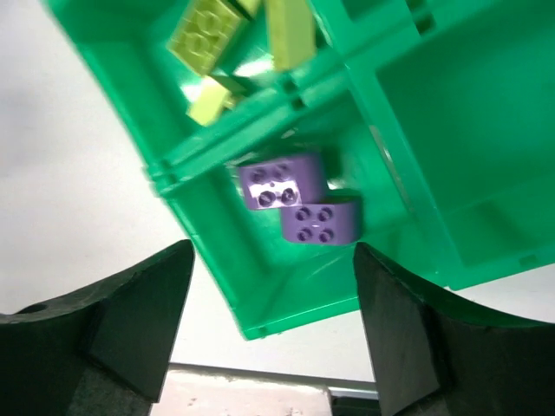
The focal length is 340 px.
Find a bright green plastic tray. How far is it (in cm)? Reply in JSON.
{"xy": [425, 100], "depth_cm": 21.3}
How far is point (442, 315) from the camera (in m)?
0.069
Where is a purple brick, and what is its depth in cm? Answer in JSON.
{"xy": [291, 181], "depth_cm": 22.1}
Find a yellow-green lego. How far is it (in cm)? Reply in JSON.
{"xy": [209, 25], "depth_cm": 22.1}
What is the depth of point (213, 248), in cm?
26.2
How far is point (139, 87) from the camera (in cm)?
25.4
